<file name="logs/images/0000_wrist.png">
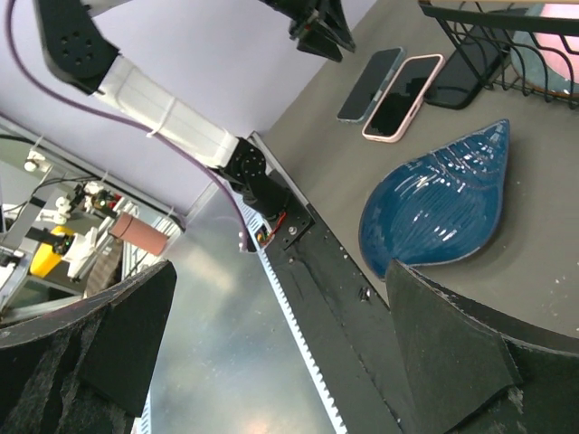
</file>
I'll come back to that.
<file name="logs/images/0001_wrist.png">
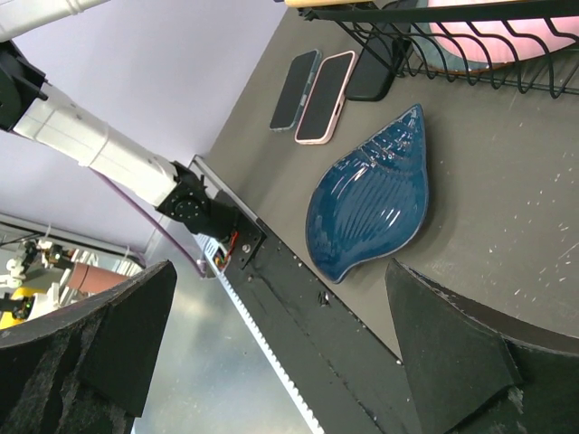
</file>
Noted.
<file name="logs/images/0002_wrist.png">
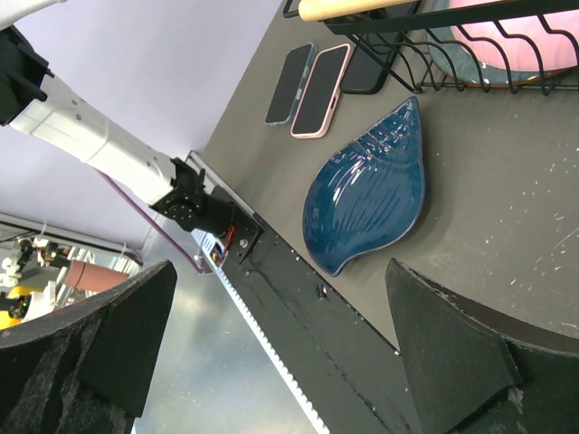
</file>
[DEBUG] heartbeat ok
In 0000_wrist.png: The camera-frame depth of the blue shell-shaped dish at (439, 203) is 39.9 centimetres.
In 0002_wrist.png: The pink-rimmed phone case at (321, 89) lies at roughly 54.6 centimetres from the camera.
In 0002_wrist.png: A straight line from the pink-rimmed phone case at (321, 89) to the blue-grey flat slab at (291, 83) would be 9.7 centimetres long.
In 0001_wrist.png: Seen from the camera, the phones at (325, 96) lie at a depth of 54.8 centimetres.
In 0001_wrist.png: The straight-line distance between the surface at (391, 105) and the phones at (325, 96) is 12.5 centimetres.
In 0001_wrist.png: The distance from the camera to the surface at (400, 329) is 13.2 centimetres.
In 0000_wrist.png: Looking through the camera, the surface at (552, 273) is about 31.0 centimetres away.
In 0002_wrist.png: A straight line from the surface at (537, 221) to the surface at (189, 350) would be 53.7 centimetres long.
